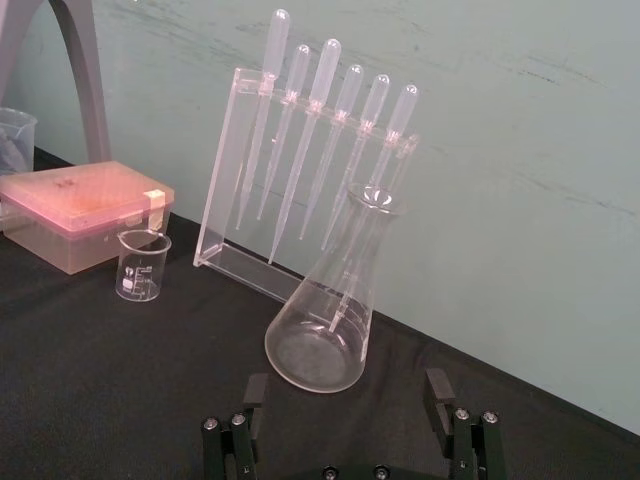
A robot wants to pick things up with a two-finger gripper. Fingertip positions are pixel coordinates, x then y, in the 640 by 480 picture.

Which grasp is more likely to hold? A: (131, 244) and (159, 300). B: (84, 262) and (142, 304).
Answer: A

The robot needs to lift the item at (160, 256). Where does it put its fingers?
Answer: [[100, 266], [178, 273]]

